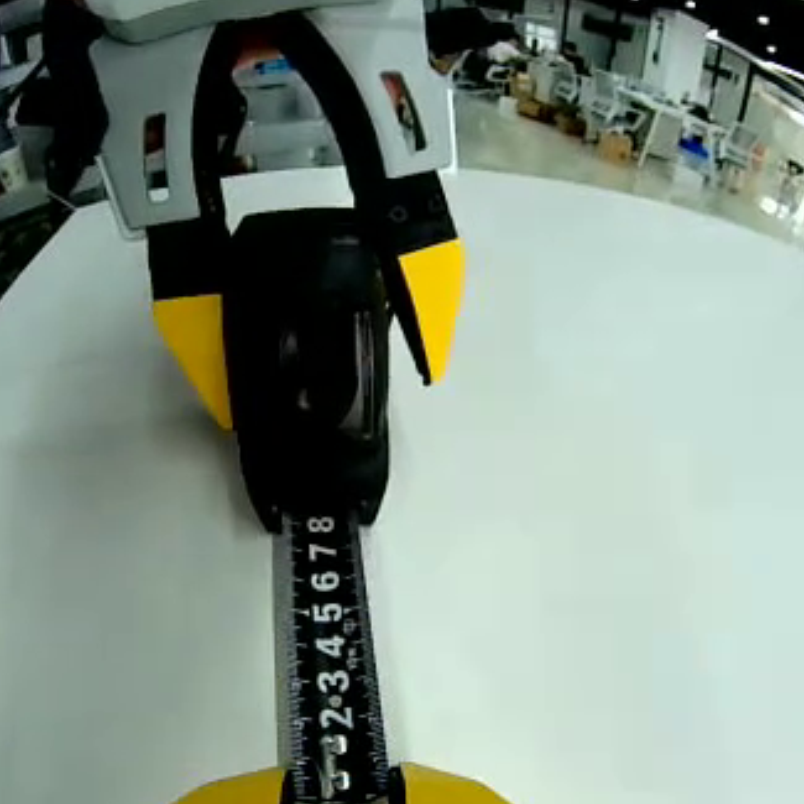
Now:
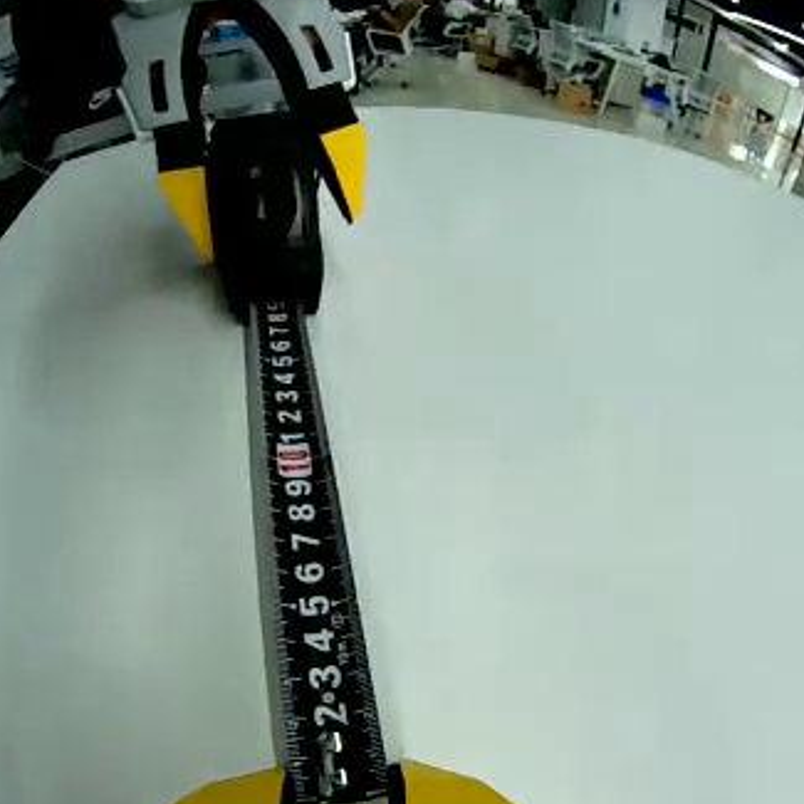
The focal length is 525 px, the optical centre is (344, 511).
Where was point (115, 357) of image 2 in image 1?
[105, 564]
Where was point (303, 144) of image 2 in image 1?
[371, 270]
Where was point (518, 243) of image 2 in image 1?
[624, 409]
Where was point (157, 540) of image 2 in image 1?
out of view
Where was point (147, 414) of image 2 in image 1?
[147, 676]
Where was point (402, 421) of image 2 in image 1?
[482, 732]
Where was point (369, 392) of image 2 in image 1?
[443, 680]
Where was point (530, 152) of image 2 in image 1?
[616, 250]
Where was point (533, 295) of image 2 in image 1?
[645, 502]
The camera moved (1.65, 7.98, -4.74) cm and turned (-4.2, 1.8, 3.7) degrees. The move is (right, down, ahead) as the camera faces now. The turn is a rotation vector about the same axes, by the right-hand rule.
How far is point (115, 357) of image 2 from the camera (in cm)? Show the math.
Same point in image 1: (105, 564)
Lens distortion: too large to triangulate
Depth ≈ 21.0 cm
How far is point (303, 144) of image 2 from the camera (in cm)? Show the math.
Same point in image 1: (371, 270)
Lens distortion: too large to triangulate
Depth ≈ 19.3 cm
